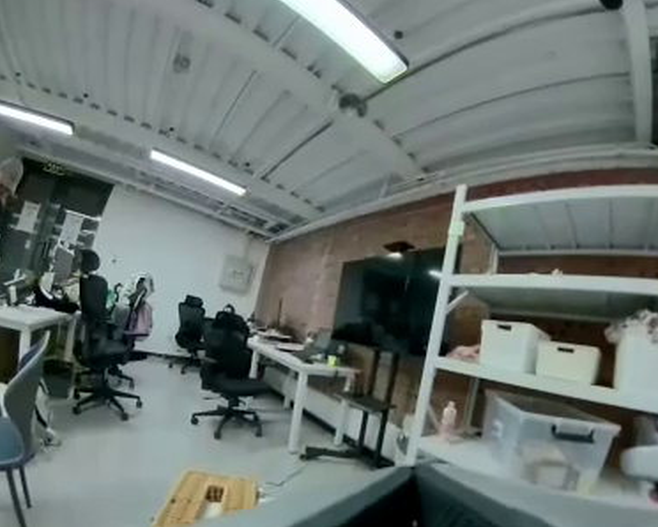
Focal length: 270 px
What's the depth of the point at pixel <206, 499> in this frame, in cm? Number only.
30
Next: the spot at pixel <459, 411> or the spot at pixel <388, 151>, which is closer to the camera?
spot at pixel <459, 411>
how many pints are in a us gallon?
8 pints
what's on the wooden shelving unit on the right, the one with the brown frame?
the shelving frame is white, not brown; it holds bins and a bottle
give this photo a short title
office with desks and storage shelves
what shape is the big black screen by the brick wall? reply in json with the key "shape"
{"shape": "rectangular"}
